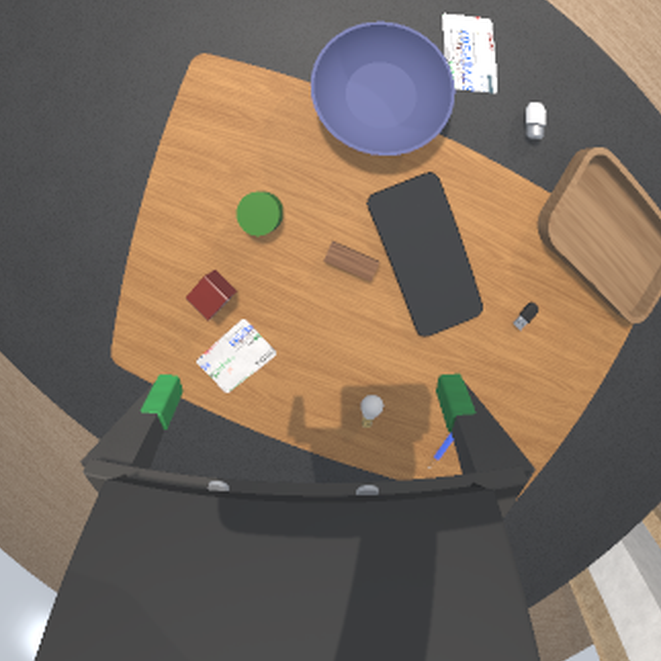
### Where's the bulb relative to you, gripper frame, all three ways?
right: 5.4 cm, down: 20.8 cm, forward: 18.7 cm

### right shift needed to reach the block at (209, 293)?
no

### Distance, please: fingertips to the USB stick.
approximately 32.4 cm

### How much should the claw move across and up or down to aim at the bowl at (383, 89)?
right: 5.9 cm, up: 10.6 cm

### Tell me whether the jaws would still fall short of the block at (209, 293) once pushed 30 cm along their axis.
no

